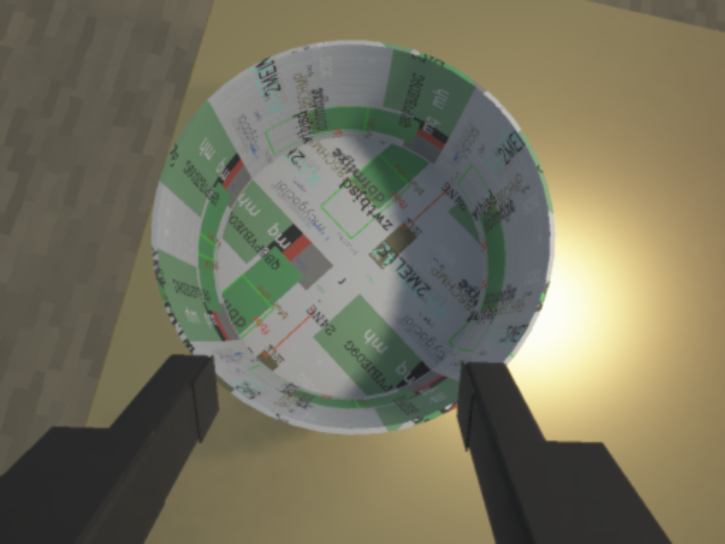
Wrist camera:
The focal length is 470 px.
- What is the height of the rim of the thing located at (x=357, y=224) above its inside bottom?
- about 13 centimeters
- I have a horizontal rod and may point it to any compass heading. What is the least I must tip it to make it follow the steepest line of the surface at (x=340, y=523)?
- about 0°
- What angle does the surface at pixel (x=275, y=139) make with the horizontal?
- about 87°
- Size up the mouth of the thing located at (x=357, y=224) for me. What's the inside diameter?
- about 24 centimeters
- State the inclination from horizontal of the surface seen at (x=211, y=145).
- about 90°
